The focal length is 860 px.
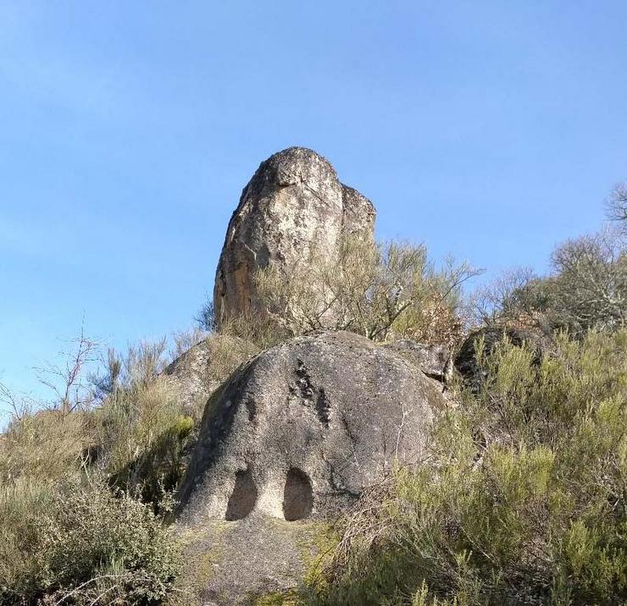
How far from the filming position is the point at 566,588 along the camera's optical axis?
476 cm

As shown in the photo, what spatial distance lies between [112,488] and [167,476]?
1104 millimetres

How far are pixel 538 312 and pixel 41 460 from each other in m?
12.1

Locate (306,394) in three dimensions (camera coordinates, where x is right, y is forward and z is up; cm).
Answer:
(-7, 791, -84)

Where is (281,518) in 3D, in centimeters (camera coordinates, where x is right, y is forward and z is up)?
(-27, 743, -186)

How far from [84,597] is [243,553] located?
126 cm

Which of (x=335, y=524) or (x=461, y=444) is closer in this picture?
(x=461, y=444)

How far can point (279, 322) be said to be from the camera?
15.0m

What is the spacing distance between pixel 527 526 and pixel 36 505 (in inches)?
204

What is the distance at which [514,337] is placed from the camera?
423 inches

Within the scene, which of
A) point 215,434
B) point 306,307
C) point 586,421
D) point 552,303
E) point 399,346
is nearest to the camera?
point 586,421

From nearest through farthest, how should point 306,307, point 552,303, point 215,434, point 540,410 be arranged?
point 540,410 < point 215,434 < point 306,307 < point 552,303

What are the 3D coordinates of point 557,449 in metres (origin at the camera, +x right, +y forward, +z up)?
(1.68, 5.95, -1.01)

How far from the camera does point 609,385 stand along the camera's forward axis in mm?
6844

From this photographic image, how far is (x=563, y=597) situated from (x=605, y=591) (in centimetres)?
27

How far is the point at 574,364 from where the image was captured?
281 inches

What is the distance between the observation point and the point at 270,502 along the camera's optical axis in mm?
7500

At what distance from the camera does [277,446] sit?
301 inches

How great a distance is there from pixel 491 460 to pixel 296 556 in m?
2.05

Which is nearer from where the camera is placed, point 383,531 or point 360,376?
point 383,531

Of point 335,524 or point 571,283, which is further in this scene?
point 571,283

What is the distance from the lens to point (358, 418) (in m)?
7.69

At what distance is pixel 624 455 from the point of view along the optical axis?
5195 mm
